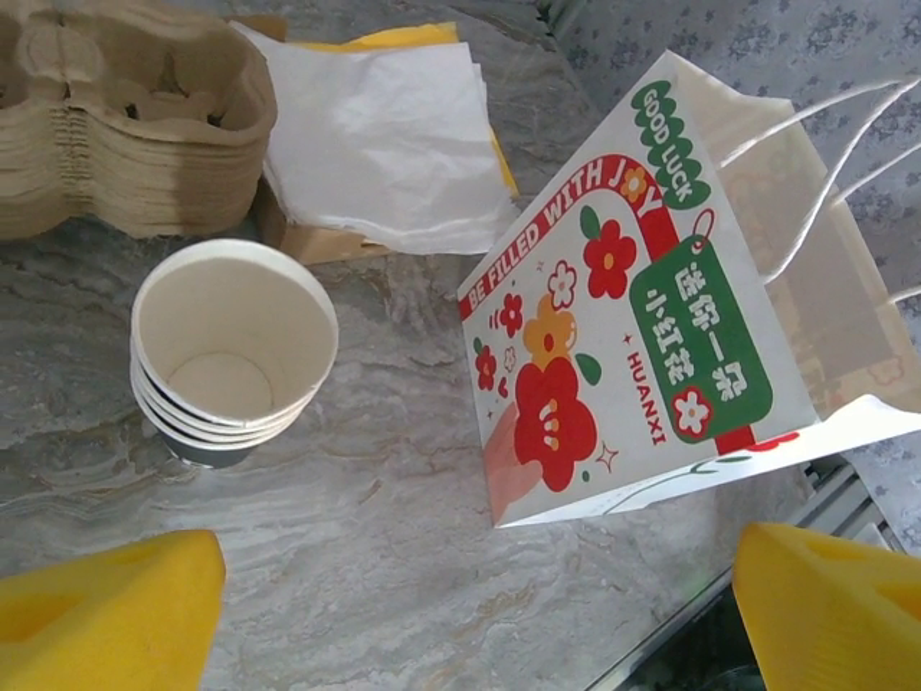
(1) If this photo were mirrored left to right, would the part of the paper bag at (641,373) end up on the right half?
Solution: No
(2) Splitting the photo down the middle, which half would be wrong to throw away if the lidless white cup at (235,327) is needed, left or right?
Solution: Left
